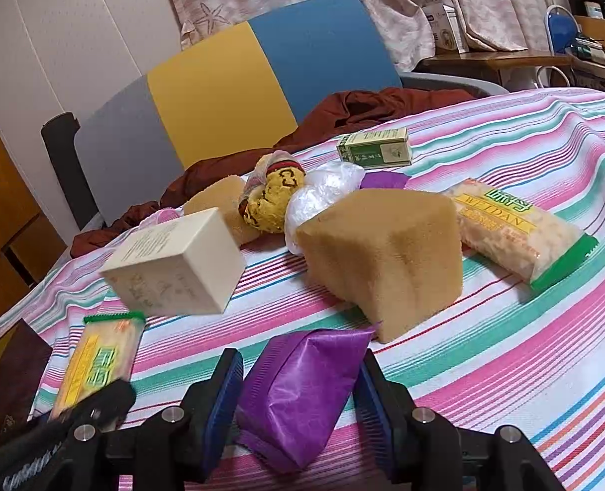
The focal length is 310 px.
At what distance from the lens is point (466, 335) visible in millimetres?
118

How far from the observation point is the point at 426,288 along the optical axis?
12.3 cm

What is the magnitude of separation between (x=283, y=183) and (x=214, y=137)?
0.769 metres

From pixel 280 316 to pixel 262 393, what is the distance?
80mm

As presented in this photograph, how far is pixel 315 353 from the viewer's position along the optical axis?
100 millimetres

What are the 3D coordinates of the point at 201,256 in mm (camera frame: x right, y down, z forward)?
(-61, 6, 178)

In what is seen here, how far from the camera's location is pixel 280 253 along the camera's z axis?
0.739 ft

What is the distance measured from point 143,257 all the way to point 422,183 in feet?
0.728

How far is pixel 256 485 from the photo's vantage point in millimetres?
91

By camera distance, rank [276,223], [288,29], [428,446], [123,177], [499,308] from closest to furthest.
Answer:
[428,446] → [499,308] → [276,223] → [288,29] → [123,177]

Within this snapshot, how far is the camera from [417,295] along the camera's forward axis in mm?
123

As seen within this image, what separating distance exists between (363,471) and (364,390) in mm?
32

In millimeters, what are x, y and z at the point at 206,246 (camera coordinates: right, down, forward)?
(-59, 0, 183)

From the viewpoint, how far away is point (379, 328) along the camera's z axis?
0.421ft

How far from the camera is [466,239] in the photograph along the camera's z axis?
0.157 m

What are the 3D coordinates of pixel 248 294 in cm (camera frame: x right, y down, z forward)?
(-3.5, 3.2, 19.7)

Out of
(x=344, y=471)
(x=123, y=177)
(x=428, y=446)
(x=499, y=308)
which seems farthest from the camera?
(x=123, y=177)

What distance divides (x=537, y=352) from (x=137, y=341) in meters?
0.235

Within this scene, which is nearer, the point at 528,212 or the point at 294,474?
the point at 294,474

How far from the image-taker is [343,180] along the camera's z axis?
7.26 inches

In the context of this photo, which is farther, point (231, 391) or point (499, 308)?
point (499, 308)

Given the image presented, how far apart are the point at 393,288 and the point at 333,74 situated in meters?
0.909

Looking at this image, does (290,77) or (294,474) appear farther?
(290,77)
